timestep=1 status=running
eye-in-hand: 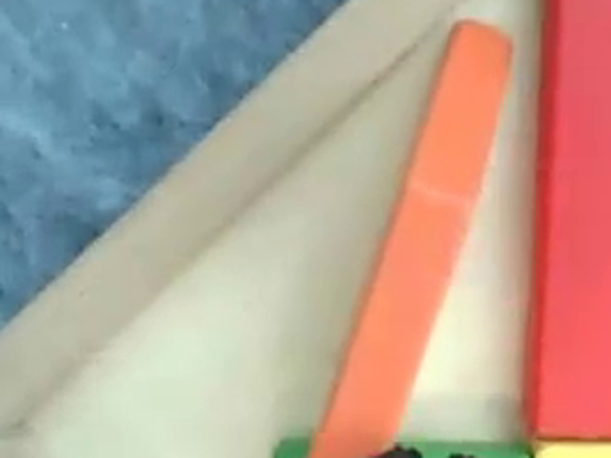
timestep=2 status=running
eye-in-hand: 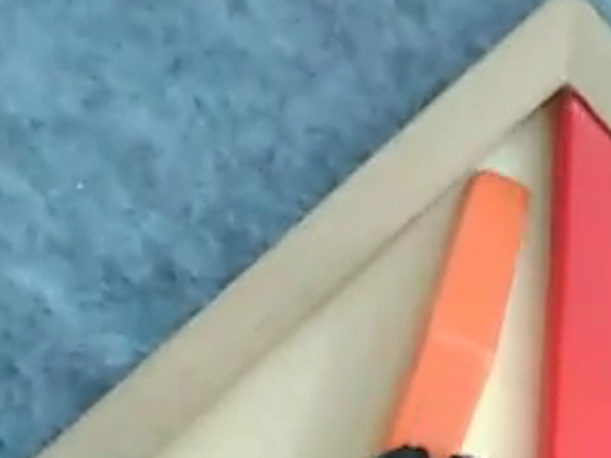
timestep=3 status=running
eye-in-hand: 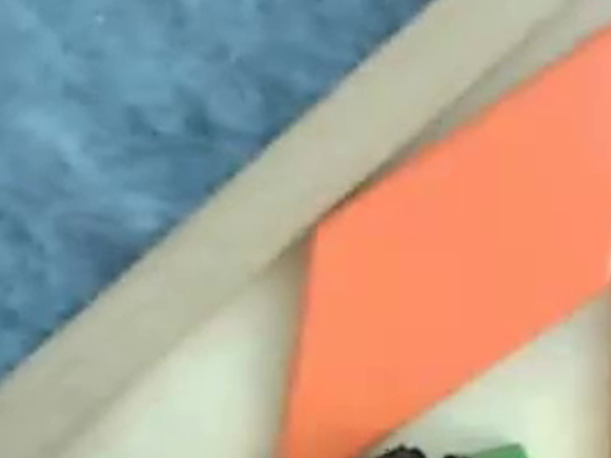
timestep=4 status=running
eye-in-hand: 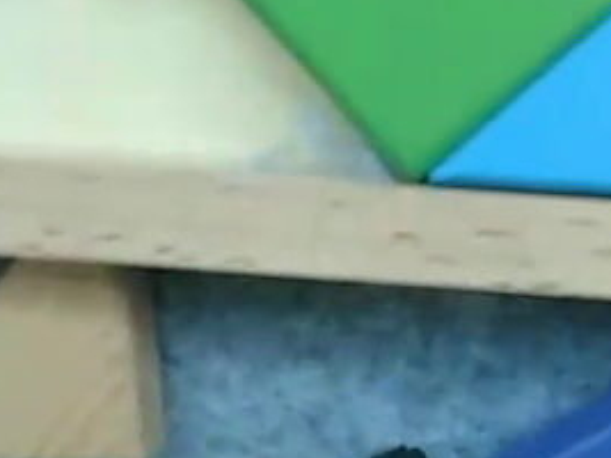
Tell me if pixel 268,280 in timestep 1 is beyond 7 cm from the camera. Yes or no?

Yes

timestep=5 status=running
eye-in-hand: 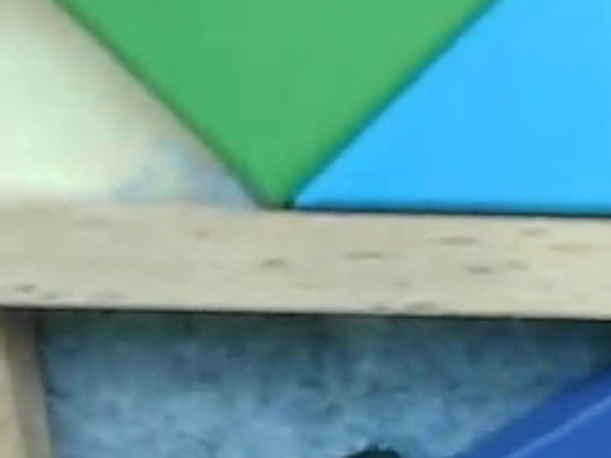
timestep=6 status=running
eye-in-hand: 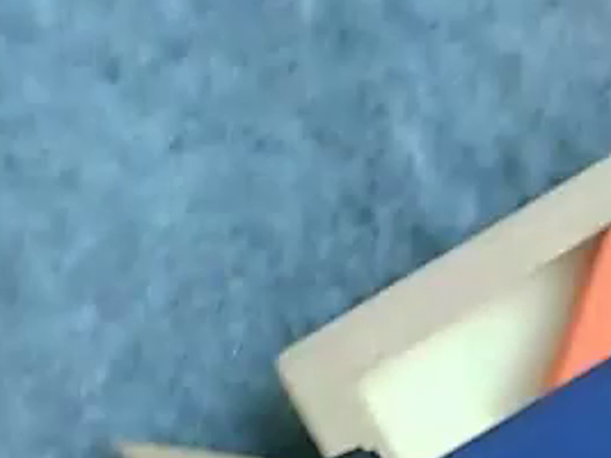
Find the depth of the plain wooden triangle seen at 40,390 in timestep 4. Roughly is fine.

It's roughly 12 cm from the lens.

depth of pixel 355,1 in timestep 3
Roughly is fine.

13 cm.

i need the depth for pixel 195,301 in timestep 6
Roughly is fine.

Its depth is about 18 cm.

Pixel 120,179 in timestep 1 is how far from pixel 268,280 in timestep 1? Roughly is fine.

Just about 3 cm.

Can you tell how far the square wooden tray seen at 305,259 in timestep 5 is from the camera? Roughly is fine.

Somewhere near 9 cm.

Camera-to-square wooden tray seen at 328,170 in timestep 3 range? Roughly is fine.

Close to 12 cm.

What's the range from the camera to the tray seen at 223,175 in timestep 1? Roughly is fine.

It's 14 cm away.

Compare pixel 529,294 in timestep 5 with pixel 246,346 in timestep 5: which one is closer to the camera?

Pixel 529,294 in timestep 5 is closer to the camera.

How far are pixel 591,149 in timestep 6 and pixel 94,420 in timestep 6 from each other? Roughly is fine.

Around 10 cm.

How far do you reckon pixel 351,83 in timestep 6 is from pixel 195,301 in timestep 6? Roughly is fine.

approx 5 cm

